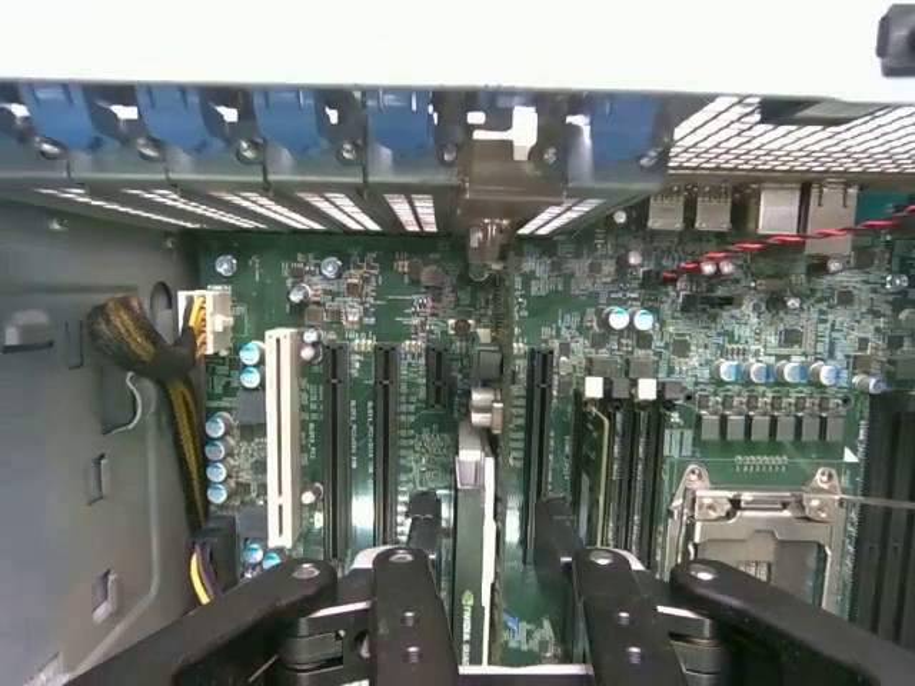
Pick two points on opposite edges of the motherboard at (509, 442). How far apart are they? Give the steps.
Physical span ≈ 27.0 cm
Edges: (208, 453), (866, 431)
Span in the image = √((866 - 208)² + (453 - 431)²) = 658 px
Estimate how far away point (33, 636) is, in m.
0.146
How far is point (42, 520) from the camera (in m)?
0.149
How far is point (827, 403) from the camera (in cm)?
23.1
